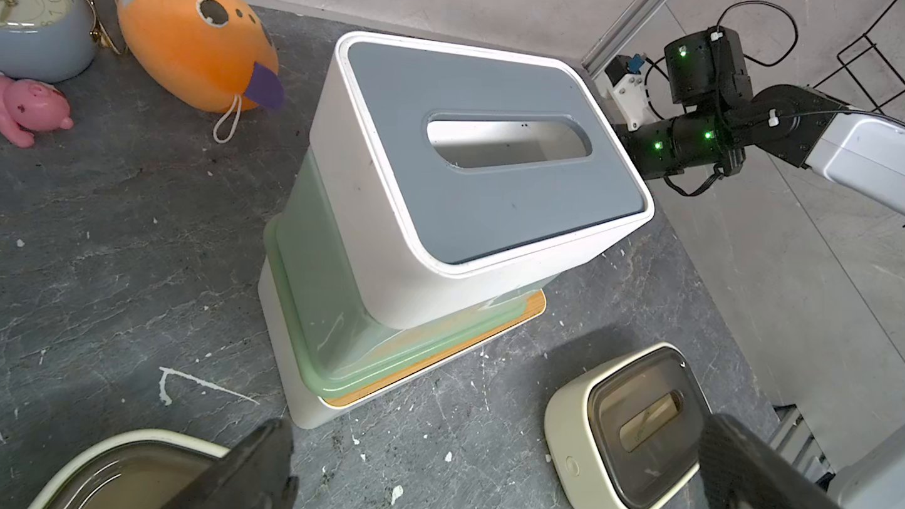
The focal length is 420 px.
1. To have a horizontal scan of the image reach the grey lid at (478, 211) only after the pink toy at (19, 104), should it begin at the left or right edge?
Left.
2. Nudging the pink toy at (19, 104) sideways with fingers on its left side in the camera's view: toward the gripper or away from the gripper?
Toward the gripper.
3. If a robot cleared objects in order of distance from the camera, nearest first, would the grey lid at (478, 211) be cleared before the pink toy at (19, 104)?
Yes.
